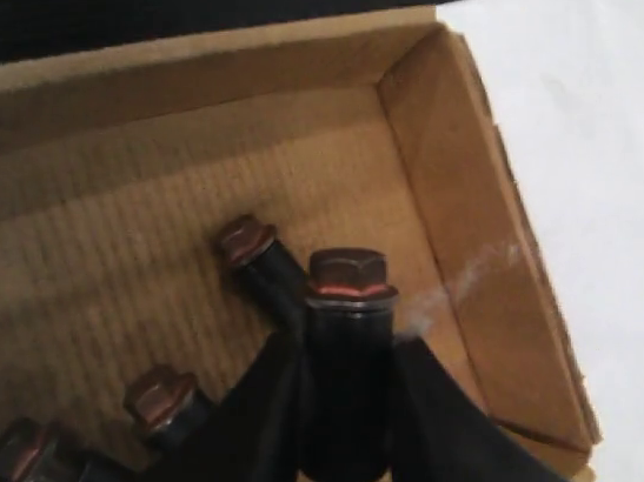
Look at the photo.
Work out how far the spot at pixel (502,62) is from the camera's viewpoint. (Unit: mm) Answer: 243 millimetres.
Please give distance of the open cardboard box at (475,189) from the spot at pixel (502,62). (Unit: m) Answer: 0.089 metres.
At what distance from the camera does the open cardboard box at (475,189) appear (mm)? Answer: 184 millimetres.
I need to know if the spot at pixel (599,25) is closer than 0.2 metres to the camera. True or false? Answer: False.
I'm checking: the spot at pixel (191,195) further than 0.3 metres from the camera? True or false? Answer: False.
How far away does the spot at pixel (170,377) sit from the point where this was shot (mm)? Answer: 159 millimetres.
